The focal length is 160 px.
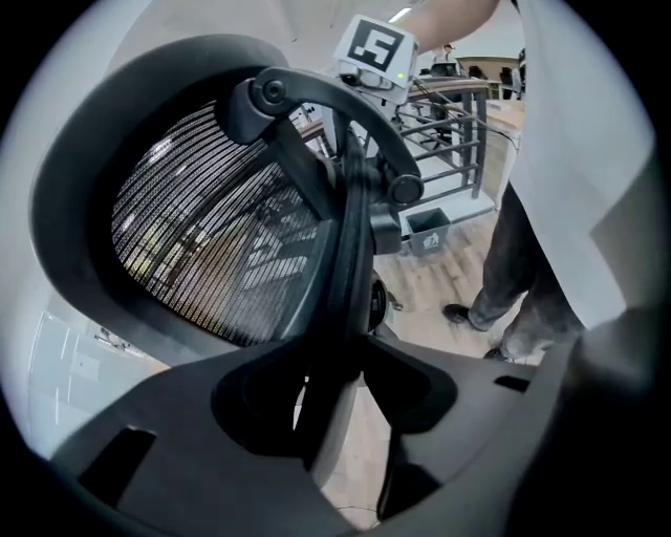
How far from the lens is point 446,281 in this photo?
36.45 inches
